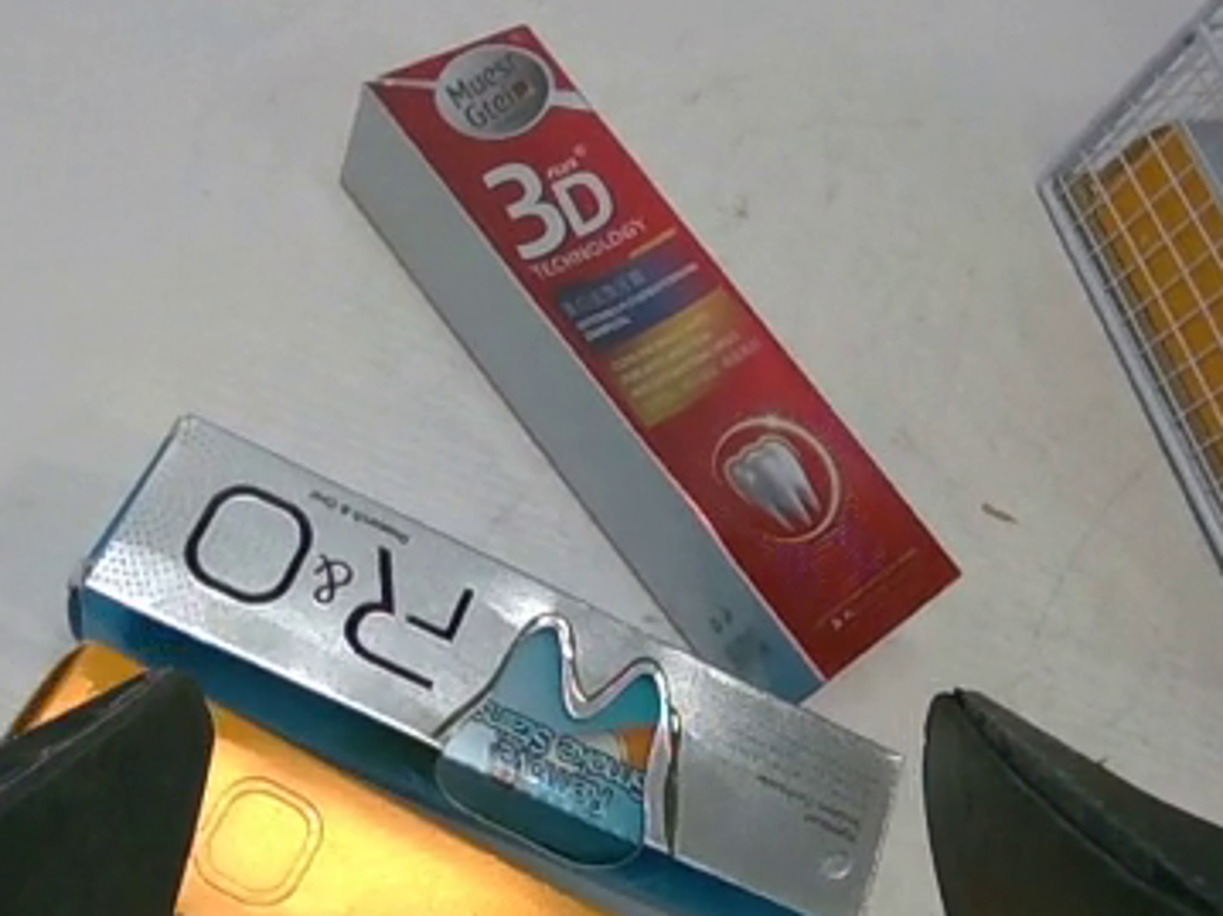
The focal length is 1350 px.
**Depth comparison between the silver-and-blue carton located at (458, 682) and the red carton located at (625, 349): which is farther?
Options: the red carton | the silver-and-blue carton**
the red carton

**Estimate the red carton located at (625, 349)'s real width, not how big it looks in the image.
Options: 5.2 inches | 2.6 inches | 3.7 inches**
2.6 inches

**Sanity check: how long is the red carton located at (625, 349) really?
Options: 14.7 inches | 7.5 inches**
7.5 inches

